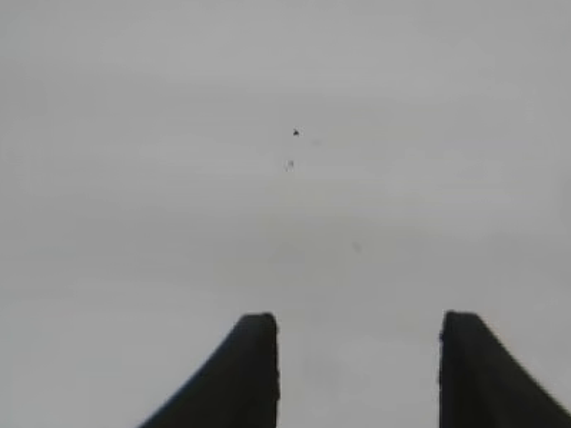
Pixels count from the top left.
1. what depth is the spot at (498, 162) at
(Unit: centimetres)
38.6 centimetres
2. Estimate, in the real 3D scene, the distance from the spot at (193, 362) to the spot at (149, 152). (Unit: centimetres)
12.4 centimetres
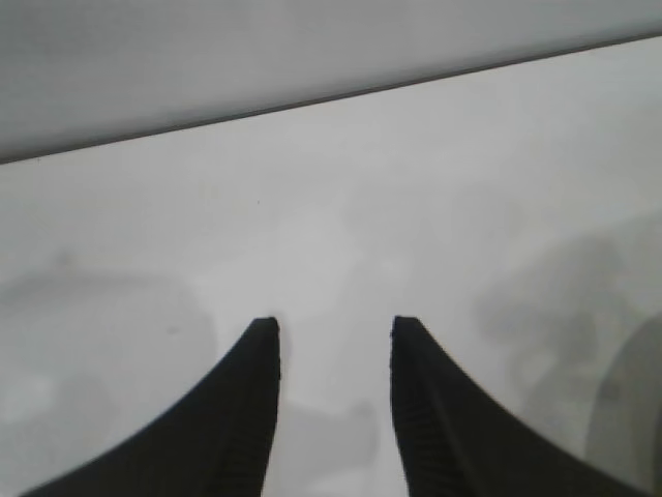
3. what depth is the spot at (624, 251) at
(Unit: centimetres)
30.0 centimetres
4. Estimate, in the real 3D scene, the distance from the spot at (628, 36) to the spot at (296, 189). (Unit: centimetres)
24.6 centimetres
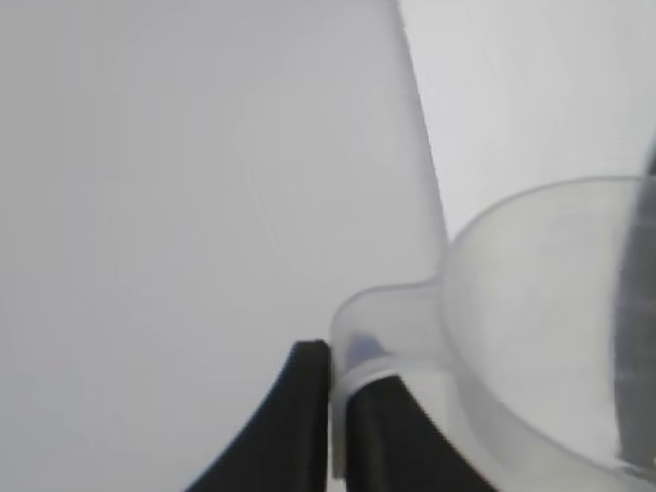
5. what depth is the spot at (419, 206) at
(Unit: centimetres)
57.1 centimetres
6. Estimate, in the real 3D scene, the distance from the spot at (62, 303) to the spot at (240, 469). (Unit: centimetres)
41.9 centimetres
